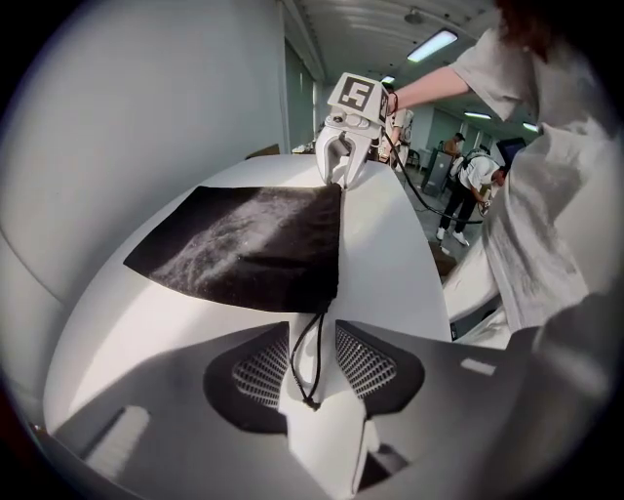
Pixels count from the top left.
(1) If I'm looking through this camera, how far away is the spot at <203, 352> in millimeters? A rough figure will do. Number only.
Solution: 51
(2) distance camera the spot at <220, 170>
[millimeters] A rough figure will do. Number only.
Solution: 633
(3) I need to know which is nearer the camera, the spot at <347, 366> or the spot at <307, 238>.
Solution: spot at <347, 366>
(4) Give me the depth of the spot at <302, 162>. [millimeters] A rough figure will do. Number only.
Solution: 467
(5) How far from the spot at <220, 170> is the spot at <302, 162> in millimeters? A rough figure will do. Number only.
Solution: 477
